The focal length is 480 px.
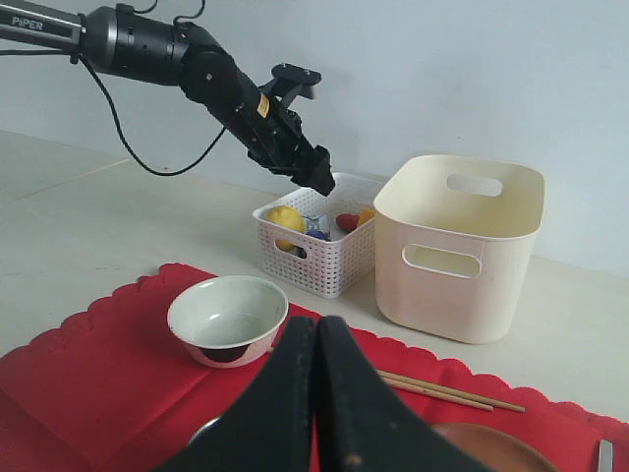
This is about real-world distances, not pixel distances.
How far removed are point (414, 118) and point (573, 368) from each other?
403mm

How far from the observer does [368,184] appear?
78.3 cm

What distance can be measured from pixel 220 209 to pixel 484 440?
609 mm

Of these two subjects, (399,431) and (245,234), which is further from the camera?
(245,234)

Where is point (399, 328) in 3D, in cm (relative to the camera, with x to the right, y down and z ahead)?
(10.4, 13.3, 57.6)

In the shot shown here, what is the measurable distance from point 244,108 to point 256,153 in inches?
2.78

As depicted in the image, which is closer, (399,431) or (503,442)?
(399,431)

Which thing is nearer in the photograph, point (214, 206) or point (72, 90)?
point (214, 206)

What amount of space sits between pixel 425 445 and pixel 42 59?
136.7 centimetres

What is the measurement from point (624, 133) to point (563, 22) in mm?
157

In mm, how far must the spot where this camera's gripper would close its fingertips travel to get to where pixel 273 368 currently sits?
32

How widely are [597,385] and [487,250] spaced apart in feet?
0.586

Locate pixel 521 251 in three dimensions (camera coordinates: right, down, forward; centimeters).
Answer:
(20.8, 3.5, 48.5)

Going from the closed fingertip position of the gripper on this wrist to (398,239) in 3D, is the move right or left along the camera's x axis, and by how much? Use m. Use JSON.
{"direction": "right", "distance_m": 0.091}

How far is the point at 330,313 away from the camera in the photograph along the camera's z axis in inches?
23.84

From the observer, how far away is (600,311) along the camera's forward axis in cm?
60.4

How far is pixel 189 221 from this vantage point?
0.856 m

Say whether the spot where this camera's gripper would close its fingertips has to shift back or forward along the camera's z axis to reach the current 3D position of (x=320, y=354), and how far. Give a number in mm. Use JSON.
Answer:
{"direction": "back", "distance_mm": 22}

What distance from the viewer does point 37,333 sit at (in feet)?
1.910

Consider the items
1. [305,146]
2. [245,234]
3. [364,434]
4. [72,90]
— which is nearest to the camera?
[364,434]

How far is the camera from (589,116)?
2.034 feet

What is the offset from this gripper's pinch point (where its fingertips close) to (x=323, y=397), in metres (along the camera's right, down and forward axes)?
(0.001, 0.001, -0.026)

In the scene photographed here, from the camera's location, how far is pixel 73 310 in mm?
624

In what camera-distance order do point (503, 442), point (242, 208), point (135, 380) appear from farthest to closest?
point (242, 208)
point (135, 380)
point (503, 442)

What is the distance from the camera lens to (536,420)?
0.448 metres

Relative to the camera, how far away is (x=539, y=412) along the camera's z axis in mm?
457

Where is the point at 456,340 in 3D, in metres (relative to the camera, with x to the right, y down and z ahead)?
(0.164, 0.141, 0.554)
